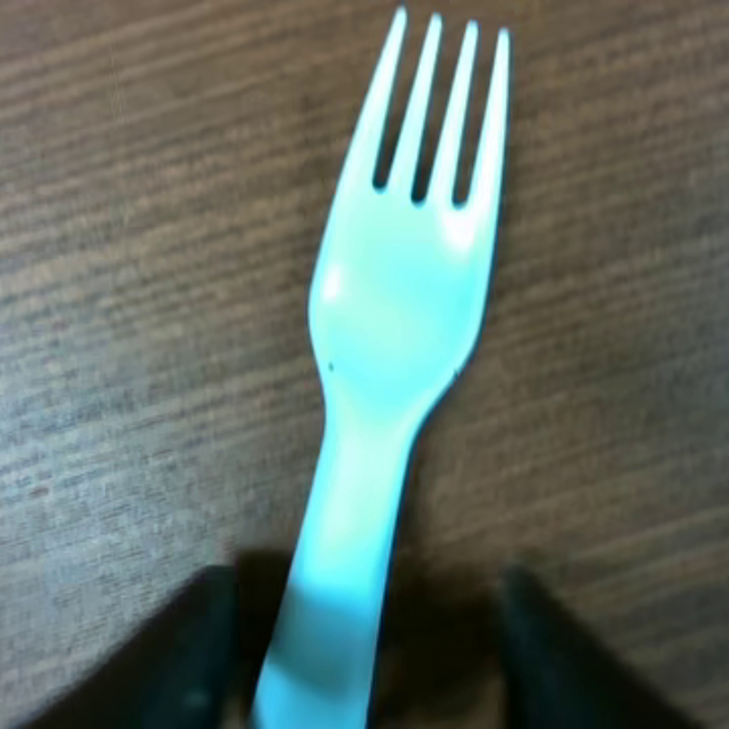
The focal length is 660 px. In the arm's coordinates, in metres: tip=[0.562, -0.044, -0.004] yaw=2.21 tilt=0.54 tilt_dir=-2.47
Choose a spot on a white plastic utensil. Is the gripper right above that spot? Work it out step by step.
White plastic utensil: at (406, 254)
Going straight down, the gripper lands at: (363, 596)
Error right in the picture ≈ 0.006 m
Error up in the picture ≈ 0.052 m
Picture right, in the arm's axes = (cos(yaw), sin(yaw)) = (cos(2.21), sin(2.21)) = (-0.597, 0.803)
Picture up, in the arm's axes = (-sin(yaw), cos(yaw)) = (-0.803, -0.597)
Move = error right * picture right + error up * picture up = 0.006 * (-0.597, 0.803) + 0.052 * (-0.803, -0.597) = (-0.045, -0.026) m
Goal = tip + move = (0.562, -0.044) + (-0.045, -0.026) = (0.517, -0.070) m
Length of the move = sqrt((-0.045)^2 + (-0.026)^2) = 0.052 m
Lined up (within 0.02 m)? 0.052 >= 0.02, so no
